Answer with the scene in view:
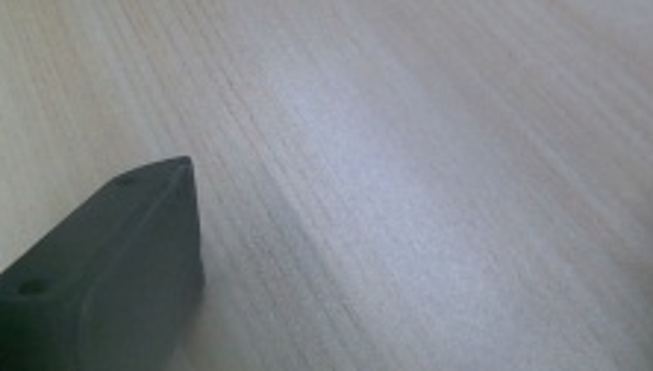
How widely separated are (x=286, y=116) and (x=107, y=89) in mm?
35

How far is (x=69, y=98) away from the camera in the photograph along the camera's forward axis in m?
0.126

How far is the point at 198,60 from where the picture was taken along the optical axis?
0.127 m

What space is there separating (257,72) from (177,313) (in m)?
0.054

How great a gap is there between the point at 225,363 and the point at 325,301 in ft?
0.057

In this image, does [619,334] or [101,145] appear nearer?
[619,334]

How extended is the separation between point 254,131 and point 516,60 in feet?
0.169

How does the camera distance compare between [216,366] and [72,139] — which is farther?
[72,139]

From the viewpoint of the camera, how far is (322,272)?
0.344 ft

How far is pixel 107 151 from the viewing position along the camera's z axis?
12.0 cm

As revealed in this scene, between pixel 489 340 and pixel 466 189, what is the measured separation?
0.084 ft

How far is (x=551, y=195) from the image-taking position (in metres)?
0.106

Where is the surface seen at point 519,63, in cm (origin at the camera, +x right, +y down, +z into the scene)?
(3.7, -2.4, 11.9)

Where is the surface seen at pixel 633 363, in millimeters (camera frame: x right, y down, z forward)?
(46, 27, 93)

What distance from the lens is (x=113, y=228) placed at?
0.075 metres

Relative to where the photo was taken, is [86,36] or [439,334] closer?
[439,334]

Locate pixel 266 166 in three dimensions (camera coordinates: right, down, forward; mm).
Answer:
(-10, -3, 115)

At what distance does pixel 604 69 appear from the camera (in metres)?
0.116

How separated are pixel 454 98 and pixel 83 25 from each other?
0.251 ft

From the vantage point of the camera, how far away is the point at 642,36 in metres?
0.119

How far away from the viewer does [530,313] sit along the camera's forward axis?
0.321 feet
